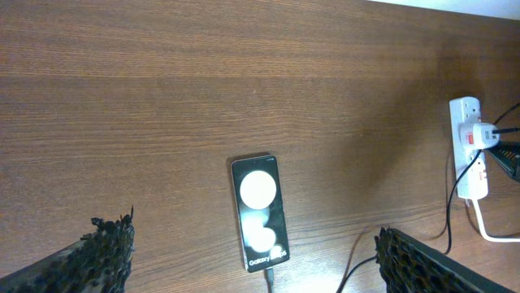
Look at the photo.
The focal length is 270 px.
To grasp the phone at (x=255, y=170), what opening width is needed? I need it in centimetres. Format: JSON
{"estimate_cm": 6.9}
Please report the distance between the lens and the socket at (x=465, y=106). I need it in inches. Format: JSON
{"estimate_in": 20.8}
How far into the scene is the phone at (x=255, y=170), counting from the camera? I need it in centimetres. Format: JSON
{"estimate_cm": 39.1}
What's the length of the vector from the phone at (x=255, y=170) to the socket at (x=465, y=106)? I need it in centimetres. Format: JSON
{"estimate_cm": 45.9}
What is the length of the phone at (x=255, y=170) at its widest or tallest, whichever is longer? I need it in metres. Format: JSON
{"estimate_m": 0.164}
